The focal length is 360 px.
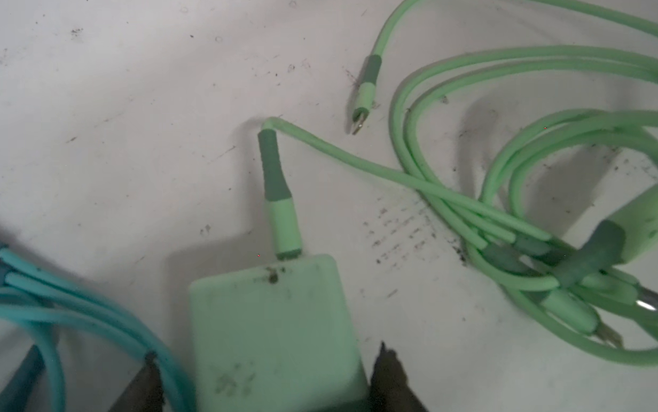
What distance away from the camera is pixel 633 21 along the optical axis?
0.187m

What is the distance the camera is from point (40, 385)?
0.321 feet

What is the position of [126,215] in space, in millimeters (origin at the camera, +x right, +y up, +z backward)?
(-72, -3, -118)

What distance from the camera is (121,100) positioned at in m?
0.131

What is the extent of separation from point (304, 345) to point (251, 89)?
3.84 inches

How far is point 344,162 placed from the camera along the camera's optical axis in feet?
0.462

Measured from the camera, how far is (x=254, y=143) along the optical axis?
0.136 meters

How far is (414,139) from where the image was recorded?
0.484 ft

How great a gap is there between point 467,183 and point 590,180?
0.048 metres

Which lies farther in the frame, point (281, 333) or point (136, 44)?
point (136, 44)

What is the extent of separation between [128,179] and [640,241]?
0.532ft

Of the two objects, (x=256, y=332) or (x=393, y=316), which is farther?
(x=393, y=316)

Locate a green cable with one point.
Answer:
(645,219)

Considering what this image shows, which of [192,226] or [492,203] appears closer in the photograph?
[192,226]

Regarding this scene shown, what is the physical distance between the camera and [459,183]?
147mm

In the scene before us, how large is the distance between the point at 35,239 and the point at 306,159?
100 mm

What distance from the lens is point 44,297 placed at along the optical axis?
10.1cm

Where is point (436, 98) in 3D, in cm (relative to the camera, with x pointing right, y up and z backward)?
(4.3, 4.3, -15.7)

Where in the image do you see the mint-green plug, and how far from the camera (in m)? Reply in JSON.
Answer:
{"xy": [273, 345], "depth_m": 0.088}
